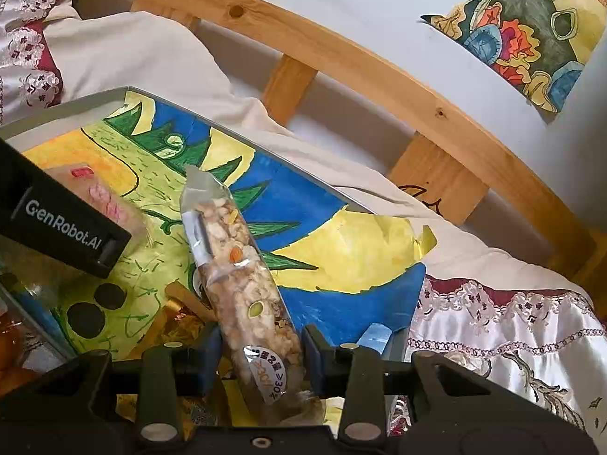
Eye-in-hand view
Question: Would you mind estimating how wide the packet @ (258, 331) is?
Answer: 2.8 centimetres

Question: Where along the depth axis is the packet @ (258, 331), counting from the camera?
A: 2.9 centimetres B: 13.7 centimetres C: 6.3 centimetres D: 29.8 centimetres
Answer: B

